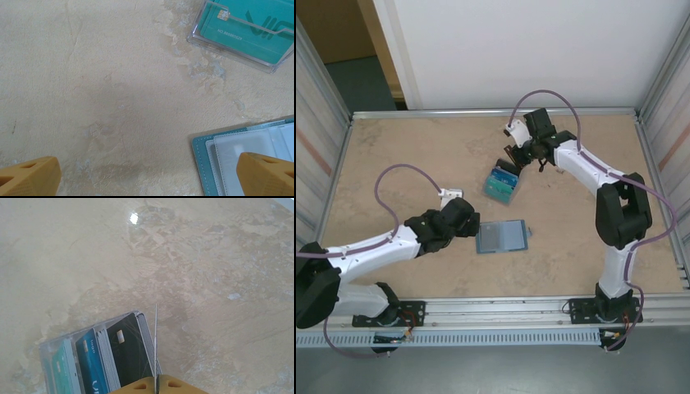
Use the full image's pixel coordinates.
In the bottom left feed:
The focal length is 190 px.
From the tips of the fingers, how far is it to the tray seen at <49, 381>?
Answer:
0.163 m
